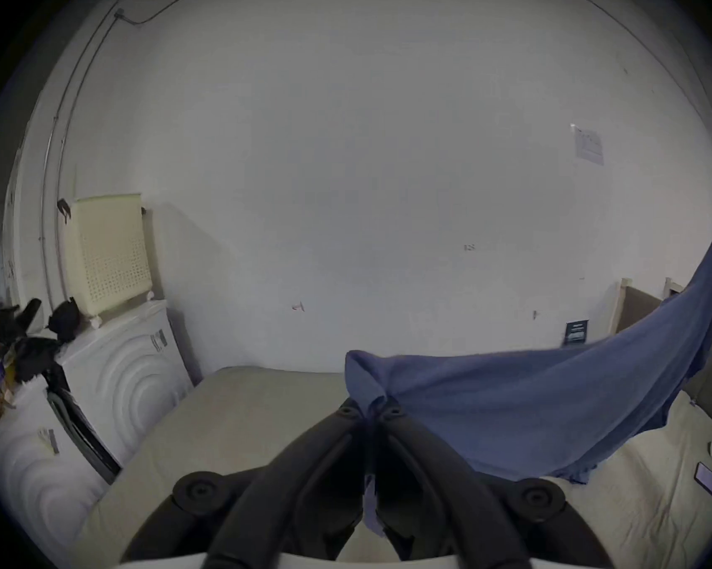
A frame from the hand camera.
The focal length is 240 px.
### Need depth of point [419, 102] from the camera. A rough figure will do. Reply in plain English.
66 cm from the camera.

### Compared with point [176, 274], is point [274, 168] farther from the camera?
no

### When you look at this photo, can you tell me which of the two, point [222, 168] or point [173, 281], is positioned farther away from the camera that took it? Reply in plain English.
Point [173, 281], I'd say.

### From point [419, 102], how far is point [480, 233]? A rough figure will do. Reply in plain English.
Looks like 52 cm.

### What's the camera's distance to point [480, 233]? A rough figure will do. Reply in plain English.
I'd estimate 76 cm.

